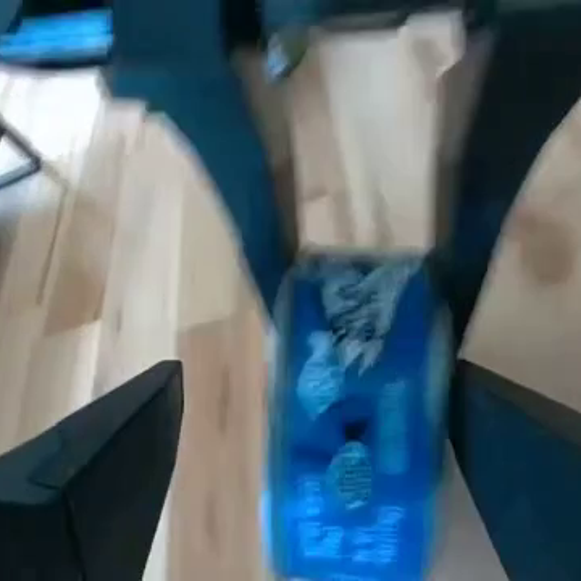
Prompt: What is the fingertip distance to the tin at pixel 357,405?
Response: 0.014 metres in a straight line.

